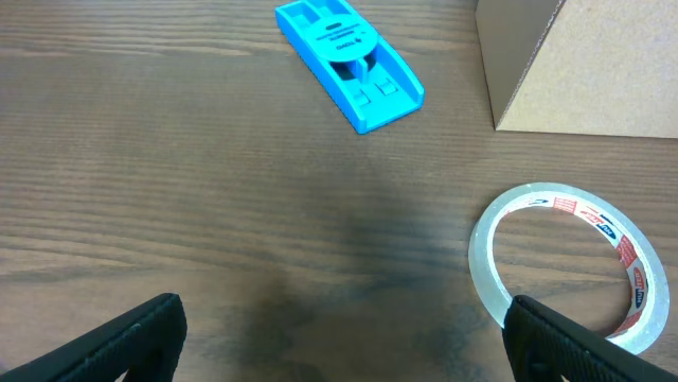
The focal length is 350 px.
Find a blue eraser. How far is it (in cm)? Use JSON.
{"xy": [363, 73], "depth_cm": 24.2}
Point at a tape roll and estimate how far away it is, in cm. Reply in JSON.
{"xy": [552, 195], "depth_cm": 19.6}
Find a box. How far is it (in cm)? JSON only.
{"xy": [580, 54], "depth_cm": 17.5}
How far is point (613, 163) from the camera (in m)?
0.215
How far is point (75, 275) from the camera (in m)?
0.191
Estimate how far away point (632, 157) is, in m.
0.217
